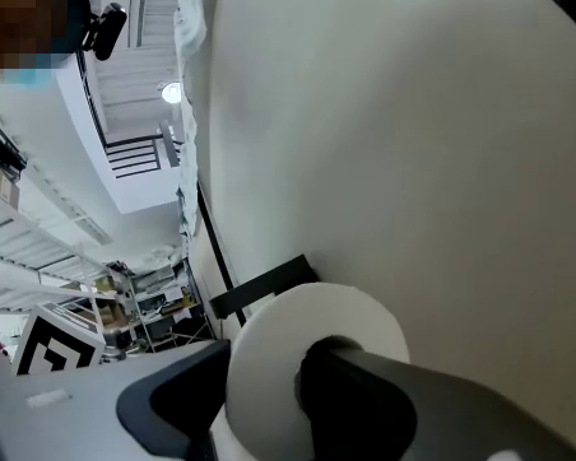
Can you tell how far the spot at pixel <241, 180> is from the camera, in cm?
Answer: 30.7
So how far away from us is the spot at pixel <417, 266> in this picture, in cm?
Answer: 9.3
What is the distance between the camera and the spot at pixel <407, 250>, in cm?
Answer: 9.7
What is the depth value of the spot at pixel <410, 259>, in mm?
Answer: 96
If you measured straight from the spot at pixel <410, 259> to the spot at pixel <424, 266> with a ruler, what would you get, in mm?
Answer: 9
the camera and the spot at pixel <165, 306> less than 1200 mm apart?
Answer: no
